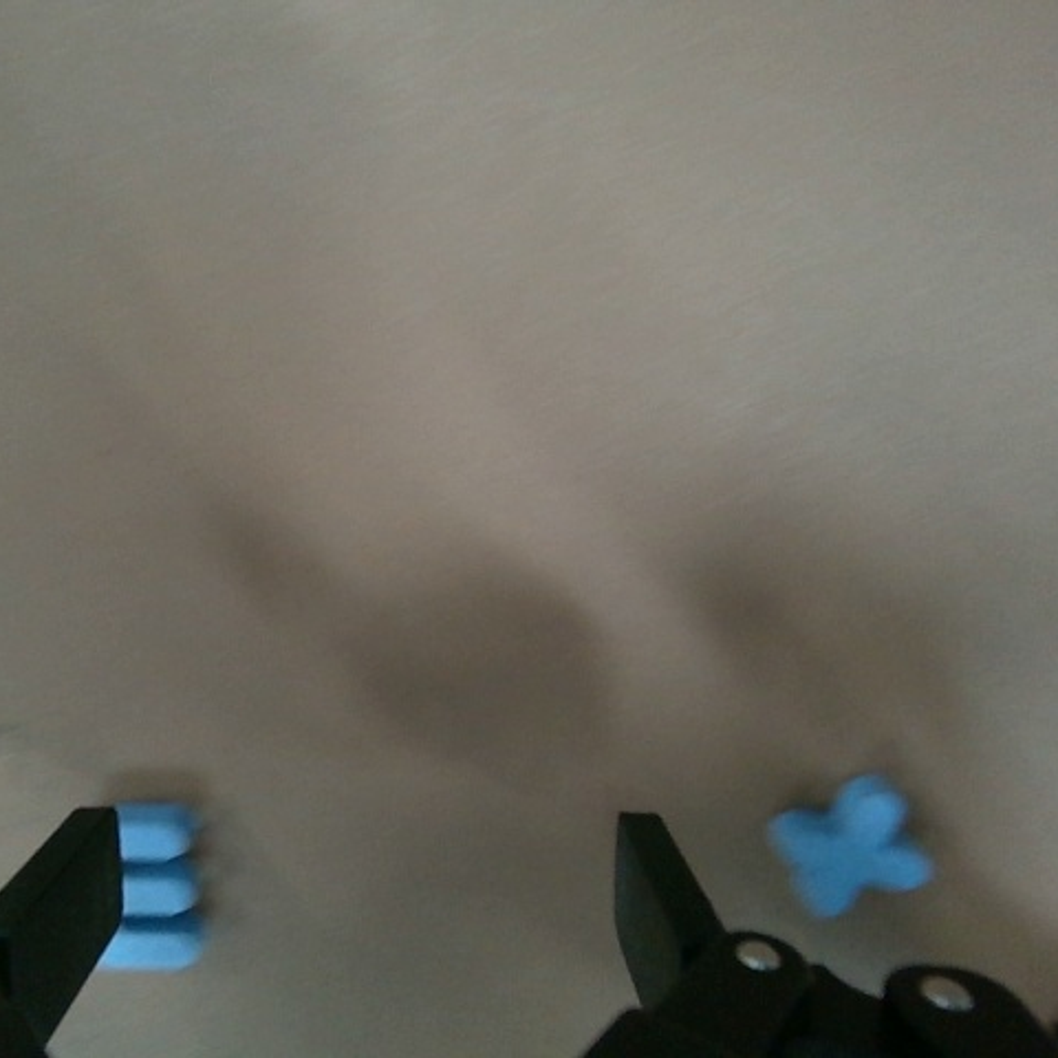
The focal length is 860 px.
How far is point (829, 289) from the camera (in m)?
0.148
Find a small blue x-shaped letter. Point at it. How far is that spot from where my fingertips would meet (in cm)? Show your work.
Where the fingertips would meet: pixel (367, 861), depth: about 16.4 cm
Small blue x-shaped letter: pixel (843, 849), depth: about 17.2 cm
Forward = object depth - fingertip depth = 17.2 - 16.4 = 0.8 cm
Right of the fingertips: about 9.6 cm
Down from the fingertips: about 0.1 cm
Straight-line distance = sqrt(forward^2 + right^2 + down^2) = sqrt(0.8^2 + 9.6^2 + 0.1^2) = 9.6 cm
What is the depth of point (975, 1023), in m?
0.091
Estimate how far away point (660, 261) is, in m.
0.148
